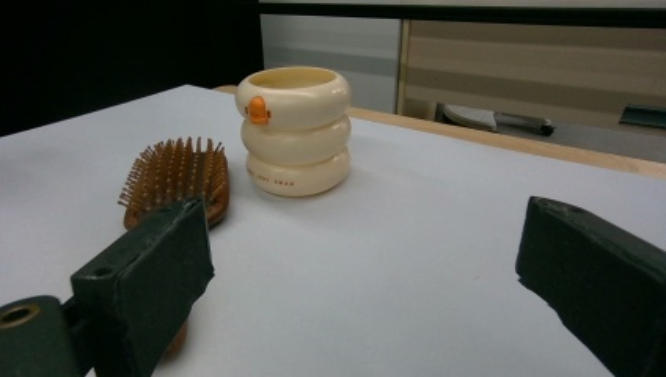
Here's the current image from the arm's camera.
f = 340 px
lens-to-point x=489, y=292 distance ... 8.5 inches
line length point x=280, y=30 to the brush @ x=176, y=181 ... 63.5 inches
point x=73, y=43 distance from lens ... 32.1 inches
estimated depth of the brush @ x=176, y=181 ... 11.1 inches
